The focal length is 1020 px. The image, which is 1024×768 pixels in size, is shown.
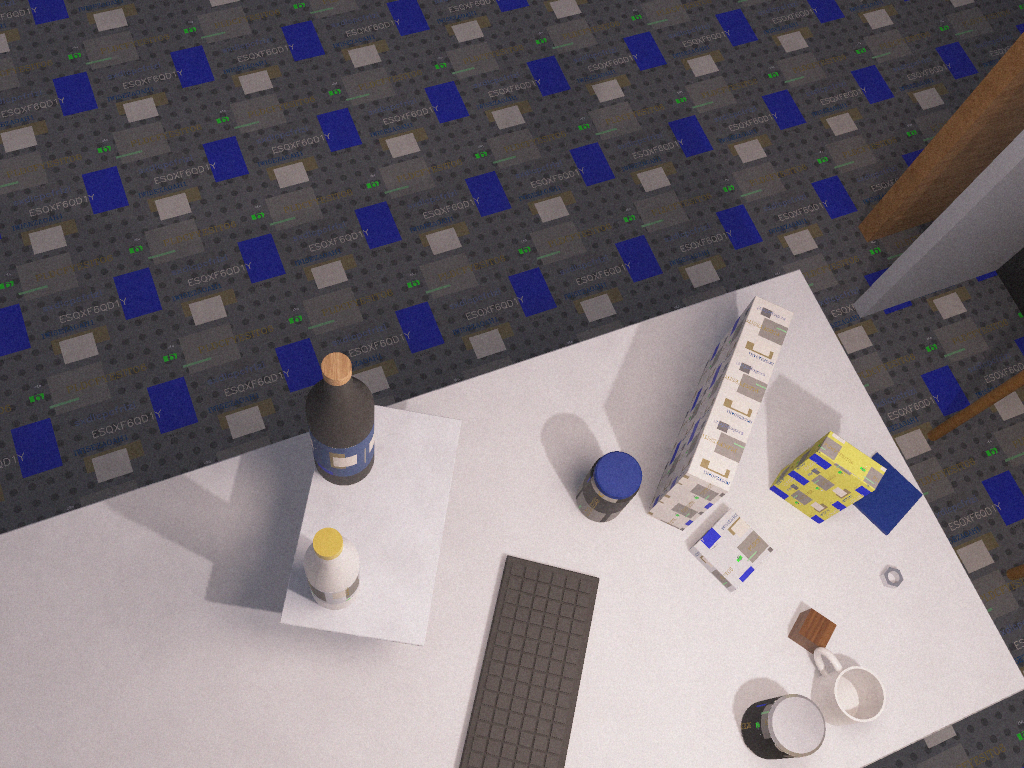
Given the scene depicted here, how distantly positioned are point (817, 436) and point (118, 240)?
1793mm

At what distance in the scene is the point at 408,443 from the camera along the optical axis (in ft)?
4.330

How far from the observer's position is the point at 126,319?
8.003ft

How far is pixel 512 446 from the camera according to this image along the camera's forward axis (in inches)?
57.29

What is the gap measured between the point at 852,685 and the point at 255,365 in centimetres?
157.3

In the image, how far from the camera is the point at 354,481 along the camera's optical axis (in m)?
1.282

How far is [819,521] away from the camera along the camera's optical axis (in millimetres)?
1461

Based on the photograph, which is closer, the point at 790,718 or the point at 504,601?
the point at 790,718

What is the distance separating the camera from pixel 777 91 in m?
2.946

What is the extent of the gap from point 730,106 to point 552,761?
213.5 centimetres

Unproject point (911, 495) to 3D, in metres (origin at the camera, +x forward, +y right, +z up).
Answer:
(1.497, 0.588, -0.164)

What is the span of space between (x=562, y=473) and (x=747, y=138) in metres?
1.744

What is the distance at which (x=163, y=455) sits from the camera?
91.66 inches

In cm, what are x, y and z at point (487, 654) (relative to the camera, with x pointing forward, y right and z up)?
(132.9, -3.2, -35.3)

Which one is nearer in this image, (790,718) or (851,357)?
(790,718)

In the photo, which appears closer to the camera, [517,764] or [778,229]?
[517,764]

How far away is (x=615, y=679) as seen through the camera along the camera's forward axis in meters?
1.351

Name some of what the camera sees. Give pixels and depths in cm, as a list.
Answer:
- mug (851,692): 138.0 cm
- jar (609,486): 131.4 cm
